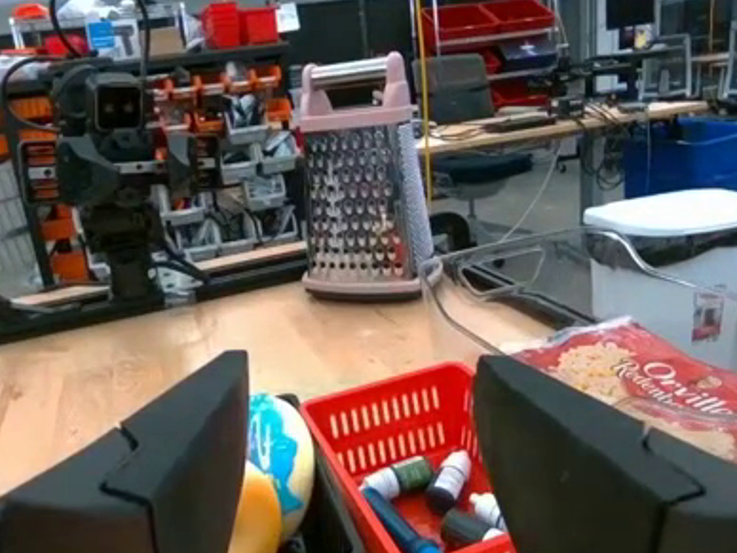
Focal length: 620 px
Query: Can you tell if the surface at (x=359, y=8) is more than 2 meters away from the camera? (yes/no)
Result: yes
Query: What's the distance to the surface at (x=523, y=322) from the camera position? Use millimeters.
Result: That's 605 millimeters.
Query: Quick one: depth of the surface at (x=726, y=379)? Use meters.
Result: 0.386 meters.
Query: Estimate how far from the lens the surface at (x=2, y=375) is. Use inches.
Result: Maybe 23.2 inches.
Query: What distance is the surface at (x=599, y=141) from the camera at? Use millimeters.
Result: Its depth is about 3178 millimeters.
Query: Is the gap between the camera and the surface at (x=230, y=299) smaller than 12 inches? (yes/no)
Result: no
